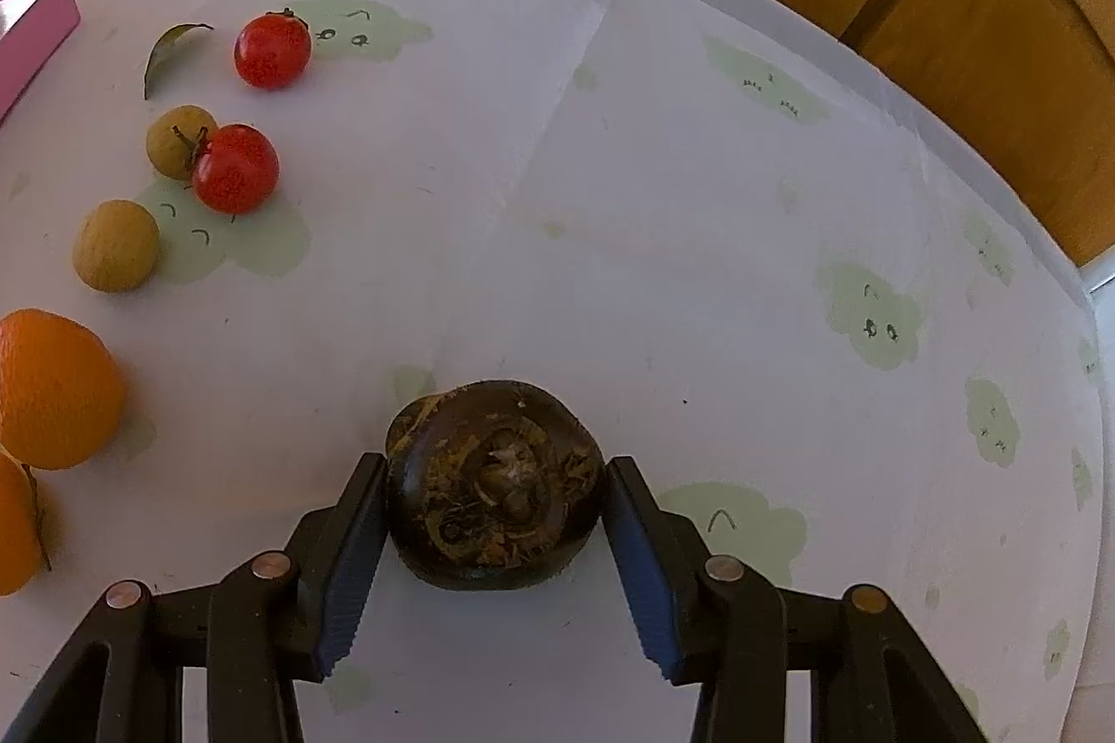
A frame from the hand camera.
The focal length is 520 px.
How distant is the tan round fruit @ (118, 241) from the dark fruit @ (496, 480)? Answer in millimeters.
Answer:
My estimate is 118 millimetres.
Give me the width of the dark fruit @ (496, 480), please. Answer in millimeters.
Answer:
It's about 46 millimetres across.
